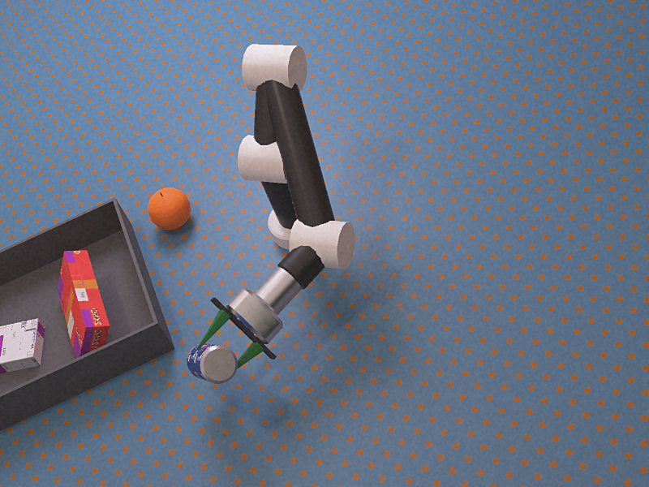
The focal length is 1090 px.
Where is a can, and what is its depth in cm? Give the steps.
Location: (212, 363)
Opposite edges: (206, 380), (218, 345)
Apparent size = sqrt((218 - 206)^2 + (380 - 345)^2) = 37 px
Physical size: about 5.0 cm
Distance from the camera = focal length * physical size / apparent size = 1090 * 5.0 / 37 = 147.3 cm
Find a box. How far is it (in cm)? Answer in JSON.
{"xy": [82, 303], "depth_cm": 172.2}
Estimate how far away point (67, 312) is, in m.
1.79
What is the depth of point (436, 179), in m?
1.82
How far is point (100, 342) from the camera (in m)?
1.72
